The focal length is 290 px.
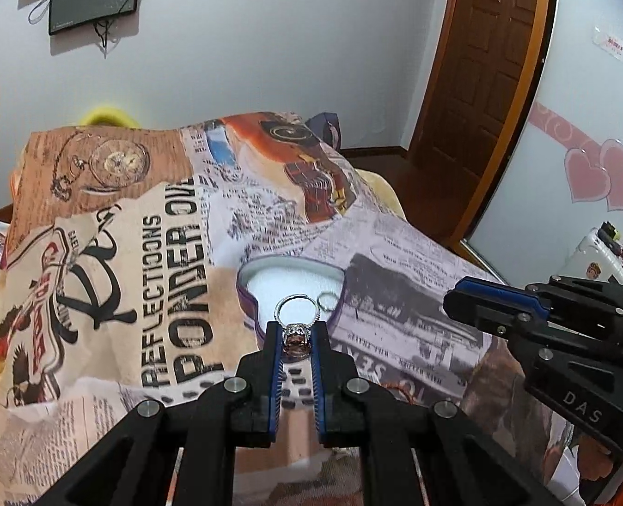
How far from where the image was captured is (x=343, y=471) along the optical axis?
0.505 feet

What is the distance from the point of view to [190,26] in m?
0.862

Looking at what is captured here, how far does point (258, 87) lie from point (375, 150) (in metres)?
1.094

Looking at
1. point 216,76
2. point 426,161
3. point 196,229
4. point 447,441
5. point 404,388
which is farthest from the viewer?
point 426,161

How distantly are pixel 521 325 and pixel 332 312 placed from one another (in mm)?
154

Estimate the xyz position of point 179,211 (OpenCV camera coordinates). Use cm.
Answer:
(-16.2, -5.2, 32.0)

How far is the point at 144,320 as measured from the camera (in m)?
0.223

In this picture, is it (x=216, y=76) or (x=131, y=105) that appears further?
(x=216, y=76)

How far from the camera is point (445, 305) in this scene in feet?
0.469

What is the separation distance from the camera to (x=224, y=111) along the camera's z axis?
4.119 feet

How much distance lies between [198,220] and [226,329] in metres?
0.147

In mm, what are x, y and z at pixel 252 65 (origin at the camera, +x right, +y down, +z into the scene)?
(-280, -928, 1157)

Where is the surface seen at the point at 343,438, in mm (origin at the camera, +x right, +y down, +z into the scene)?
(9, 51, 66)

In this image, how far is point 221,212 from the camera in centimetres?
33.4

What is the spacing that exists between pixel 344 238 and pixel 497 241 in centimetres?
109.5

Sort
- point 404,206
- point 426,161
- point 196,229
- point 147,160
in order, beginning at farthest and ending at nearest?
point 426,161 → point 404,206 → point 147,160 → point 196,229

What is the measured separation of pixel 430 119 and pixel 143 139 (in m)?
1.940

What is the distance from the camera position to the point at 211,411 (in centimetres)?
6.5

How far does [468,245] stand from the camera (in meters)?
1.235

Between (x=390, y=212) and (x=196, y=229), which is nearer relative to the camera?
(x=196, y=229)

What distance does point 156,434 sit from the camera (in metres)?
0.054

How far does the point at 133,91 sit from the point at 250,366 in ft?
4.485

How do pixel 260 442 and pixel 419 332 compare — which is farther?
pixel 419 332
